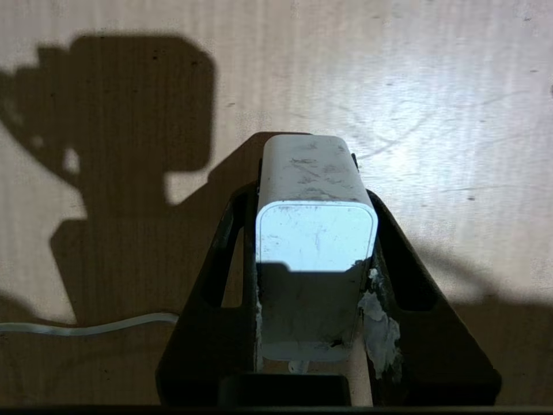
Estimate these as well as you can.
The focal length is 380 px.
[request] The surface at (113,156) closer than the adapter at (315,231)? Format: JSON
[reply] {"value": false}
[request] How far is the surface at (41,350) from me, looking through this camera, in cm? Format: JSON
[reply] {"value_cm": 15.2}
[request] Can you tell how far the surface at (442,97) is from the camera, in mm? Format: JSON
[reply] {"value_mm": 134}
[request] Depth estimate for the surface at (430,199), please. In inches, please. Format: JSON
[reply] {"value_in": 5.6}
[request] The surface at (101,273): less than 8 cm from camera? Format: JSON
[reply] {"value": false}
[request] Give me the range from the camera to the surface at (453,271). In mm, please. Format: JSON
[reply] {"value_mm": 150}
